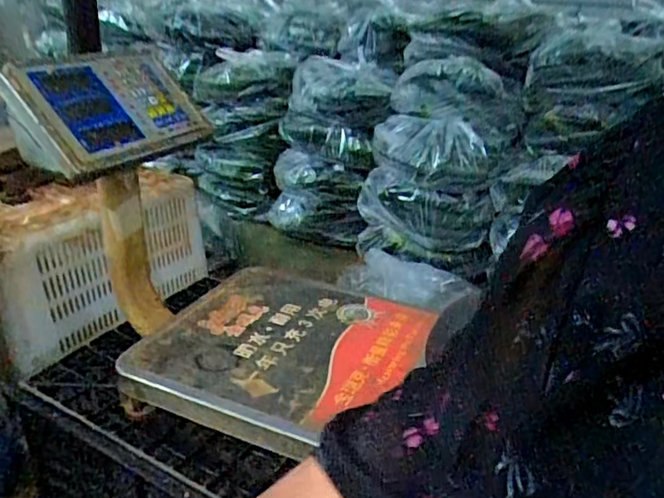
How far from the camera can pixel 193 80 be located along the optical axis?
5.969ft

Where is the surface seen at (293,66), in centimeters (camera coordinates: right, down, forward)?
(-13.8, -65.6, 204.2)

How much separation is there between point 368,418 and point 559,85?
46.87 inches

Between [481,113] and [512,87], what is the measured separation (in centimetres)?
10.4

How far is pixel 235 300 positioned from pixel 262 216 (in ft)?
3.862

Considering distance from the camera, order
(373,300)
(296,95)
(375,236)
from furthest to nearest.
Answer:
(296,95)
(375,236)
(373,300)

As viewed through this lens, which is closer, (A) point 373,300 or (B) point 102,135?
(B) point 102,135

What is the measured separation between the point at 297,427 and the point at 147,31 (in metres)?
1.720

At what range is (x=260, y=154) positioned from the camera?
74.06 inches

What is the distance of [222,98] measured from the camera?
1838mm

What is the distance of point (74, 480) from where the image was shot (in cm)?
78.5

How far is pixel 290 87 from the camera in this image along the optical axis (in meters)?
1.945

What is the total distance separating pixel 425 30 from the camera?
1657 millimetres

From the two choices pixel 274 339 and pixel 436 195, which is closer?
pixel 274 339

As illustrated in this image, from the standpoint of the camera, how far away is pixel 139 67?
0.747m

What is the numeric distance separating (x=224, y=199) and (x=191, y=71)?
1.395ft

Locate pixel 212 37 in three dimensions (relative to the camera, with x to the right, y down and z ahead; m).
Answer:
(-0.400, -0.711, 1.920)

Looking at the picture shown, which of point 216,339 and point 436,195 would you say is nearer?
point 216,339

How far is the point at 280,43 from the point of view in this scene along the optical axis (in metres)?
2.229

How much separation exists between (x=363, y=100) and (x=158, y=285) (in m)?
0.886

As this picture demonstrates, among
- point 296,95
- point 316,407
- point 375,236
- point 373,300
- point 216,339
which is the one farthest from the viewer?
point 296,95

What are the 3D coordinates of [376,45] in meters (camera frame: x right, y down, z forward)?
(0.159, -0.726, 2.009)

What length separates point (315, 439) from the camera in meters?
0.566
